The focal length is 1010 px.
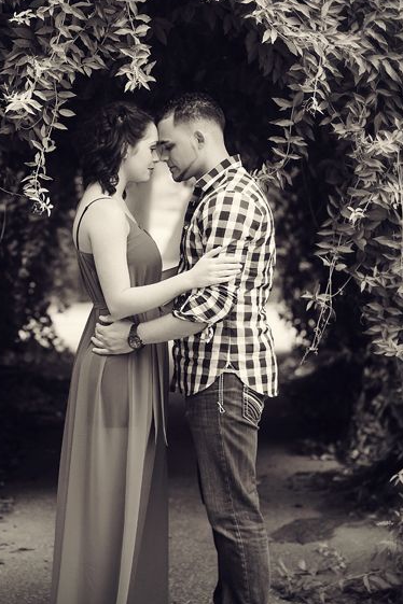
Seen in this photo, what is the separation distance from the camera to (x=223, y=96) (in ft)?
18.0

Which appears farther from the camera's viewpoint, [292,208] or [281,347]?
[281,347]

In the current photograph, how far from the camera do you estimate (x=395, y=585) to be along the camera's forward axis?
467cm

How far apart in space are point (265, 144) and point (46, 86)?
2.03m

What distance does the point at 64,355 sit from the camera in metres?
10.5

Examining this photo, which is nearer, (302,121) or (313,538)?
(302,121)

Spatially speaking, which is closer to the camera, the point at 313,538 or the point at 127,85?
the point at 127,85

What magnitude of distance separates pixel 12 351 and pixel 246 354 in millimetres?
4622

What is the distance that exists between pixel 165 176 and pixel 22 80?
818 centimetres

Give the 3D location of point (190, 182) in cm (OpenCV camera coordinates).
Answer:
(-5, -55, 460)

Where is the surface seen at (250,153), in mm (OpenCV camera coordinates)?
(274, -831, 5600)

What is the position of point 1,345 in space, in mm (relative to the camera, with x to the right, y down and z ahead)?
(-1525, 329, 7645)

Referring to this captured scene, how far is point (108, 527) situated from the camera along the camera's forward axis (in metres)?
3.93

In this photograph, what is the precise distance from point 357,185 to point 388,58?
1.79 ft

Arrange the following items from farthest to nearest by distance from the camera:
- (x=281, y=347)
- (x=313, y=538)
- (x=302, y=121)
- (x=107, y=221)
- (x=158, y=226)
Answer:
(x=158, y=226) > (x=281, y=347) > (x=313, y=538) > (x=302, y=121) > (x=107, y=221)

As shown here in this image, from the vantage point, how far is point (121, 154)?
3.83 meters

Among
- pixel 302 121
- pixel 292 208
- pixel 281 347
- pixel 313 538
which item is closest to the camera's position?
pixel 302 121

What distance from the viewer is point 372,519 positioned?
5.77m

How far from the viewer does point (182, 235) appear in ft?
13.1

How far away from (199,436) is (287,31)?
1623mm

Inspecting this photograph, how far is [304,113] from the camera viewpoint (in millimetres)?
4250

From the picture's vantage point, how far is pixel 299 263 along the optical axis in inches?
305

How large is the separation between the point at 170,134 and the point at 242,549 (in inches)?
63.6
